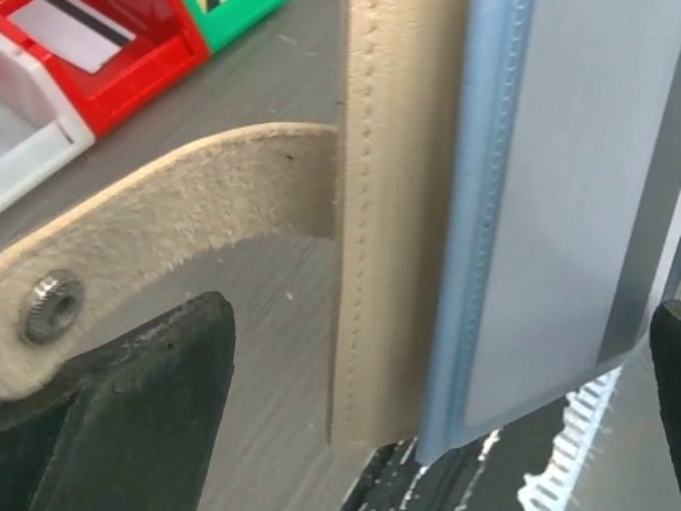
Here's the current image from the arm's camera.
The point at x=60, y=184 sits 55 cm from the camera.
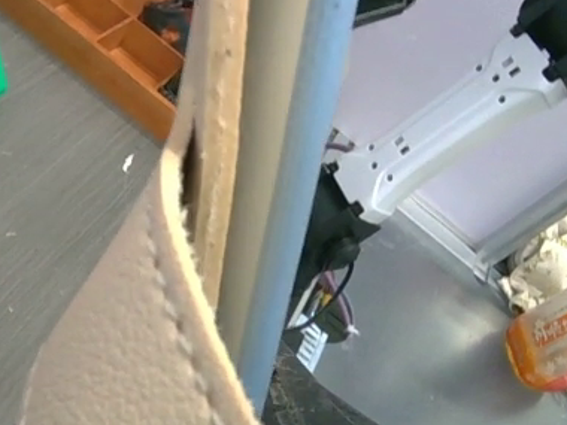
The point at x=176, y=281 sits 7 cm from the camera.
